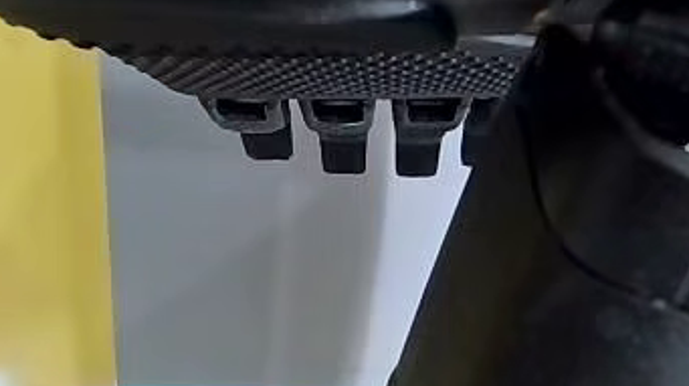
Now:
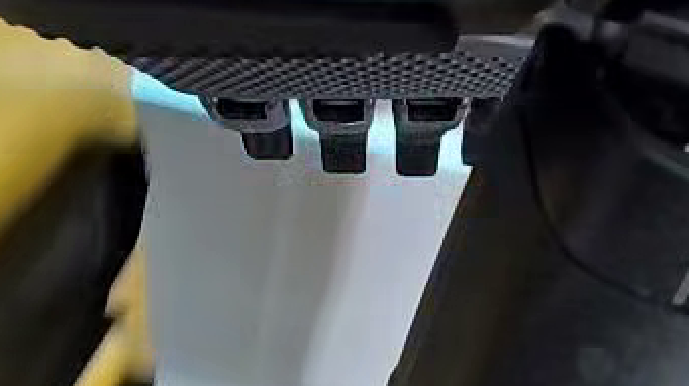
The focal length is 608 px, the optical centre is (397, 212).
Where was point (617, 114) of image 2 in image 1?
on the gripper
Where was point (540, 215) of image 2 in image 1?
on the gripper
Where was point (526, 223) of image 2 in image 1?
on the gripper
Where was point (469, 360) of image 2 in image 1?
on the gripper
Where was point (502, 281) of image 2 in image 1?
on the gripper
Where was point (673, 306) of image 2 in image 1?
on the gripper
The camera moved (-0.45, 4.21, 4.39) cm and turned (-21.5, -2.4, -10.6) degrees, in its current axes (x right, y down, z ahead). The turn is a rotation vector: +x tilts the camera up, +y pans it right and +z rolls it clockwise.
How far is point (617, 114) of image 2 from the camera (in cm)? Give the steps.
In image 1: it moves with the camera, so can't triangulate
Estimated depth ≈ 5.2 cm
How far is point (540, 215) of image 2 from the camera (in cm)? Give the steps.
In image 1: it moves with the camera, so can't triangulate
Estimated depth ≈ 5.8 cm
